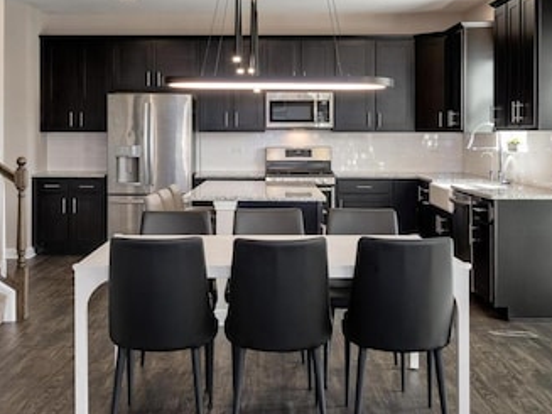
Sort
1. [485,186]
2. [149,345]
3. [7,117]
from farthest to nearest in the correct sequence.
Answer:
[7,117], [485,186], [149,345]

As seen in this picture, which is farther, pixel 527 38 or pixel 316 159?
pixel 316 159

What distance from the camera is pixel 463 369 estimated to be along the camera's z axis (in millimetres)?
3438

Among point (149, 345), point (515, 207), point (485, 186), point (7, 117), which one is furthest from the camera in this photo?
point (7, 117)

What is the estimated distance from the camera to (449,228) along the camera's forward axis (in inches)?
270

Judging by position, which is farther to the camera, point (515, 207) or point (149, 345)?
point (515, 207)

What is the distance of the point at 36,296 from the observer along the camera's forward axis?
6.25 meters

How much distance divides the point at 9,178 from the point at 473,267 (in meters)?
3.64

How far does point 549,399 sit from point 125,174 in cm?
520

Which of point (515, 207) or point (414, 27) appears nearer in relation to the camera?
point (515, 207)

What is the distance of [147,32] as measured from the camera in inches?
339

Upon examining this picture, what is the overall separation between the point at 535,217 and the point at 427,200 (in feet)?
7.75

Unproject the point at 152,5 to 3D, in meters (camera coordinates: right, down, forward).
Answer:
(-1.31, -2.14, 7.87)

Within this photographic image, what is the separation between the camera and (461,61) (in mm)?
7285

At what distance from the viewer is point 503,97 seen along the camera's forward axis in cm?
623

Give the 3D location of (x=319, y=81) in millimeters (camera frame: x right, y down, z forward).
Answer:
(255, -729, 4366)

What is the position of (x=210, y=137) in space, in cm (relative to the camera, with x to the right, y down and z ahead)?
(-77, -81, 878)

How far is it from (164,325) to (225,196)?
226 cm

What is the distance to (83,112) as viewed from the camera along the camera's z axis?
27.5ft

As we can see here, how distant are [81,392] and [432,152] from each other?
248 inches

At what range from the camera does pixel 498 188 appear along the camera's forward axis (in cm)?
626

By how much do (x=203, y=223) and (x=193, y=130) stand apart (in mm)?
4110

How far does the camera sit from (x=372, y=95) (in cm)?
851
